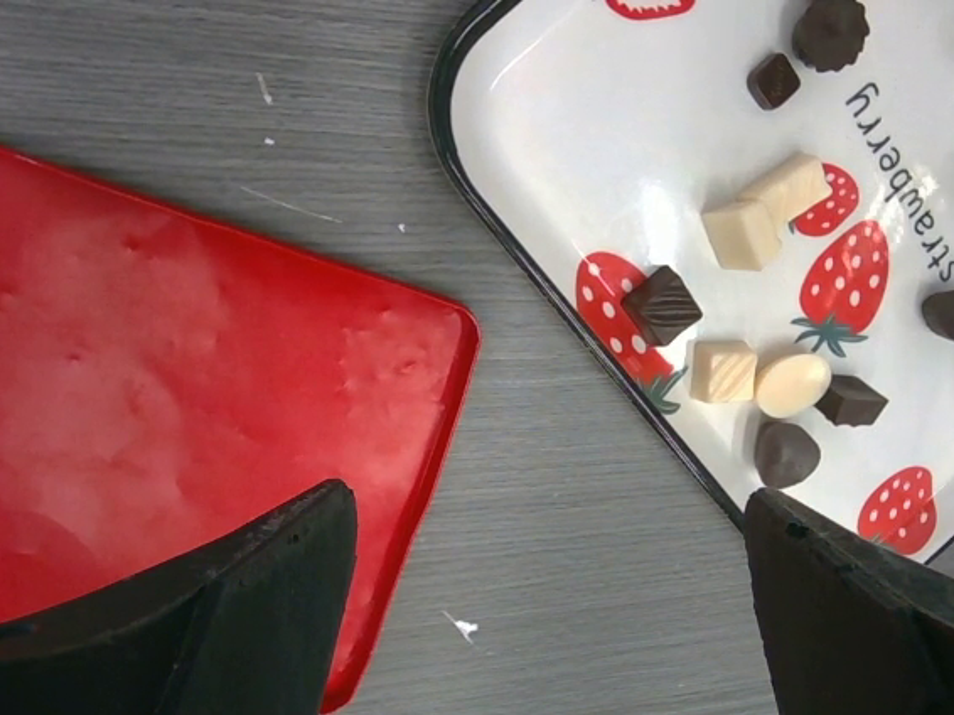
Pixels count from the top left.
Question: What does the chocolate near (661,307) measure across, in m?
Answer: 0.026 meters

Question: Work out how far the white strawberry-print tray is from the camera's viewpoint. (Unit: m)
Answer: 0.291 meters

